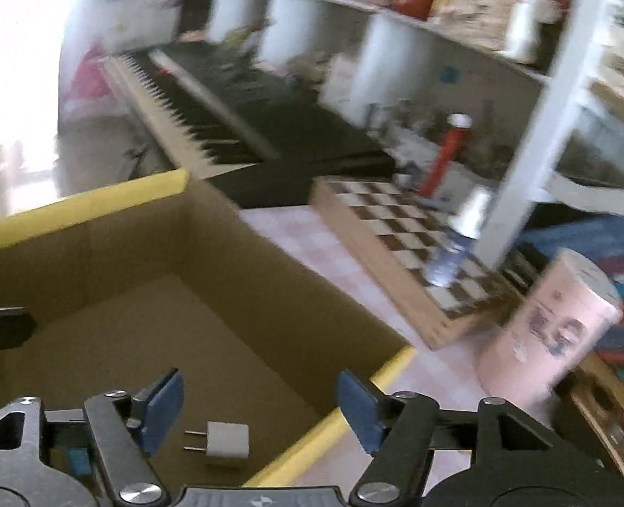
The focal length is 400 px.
Quick one: depth of the box at (x=68, y=224)? Answer: 26.0 centimetres
What's the camera's distance to the small white plug adapter at (x=224, y=442)? Answer: 24.2 centimetres
I need to know: is the spot at (x=386, y=414) nearer the camera than the spot at (x=377, y=215) is? True or false? Answer: true
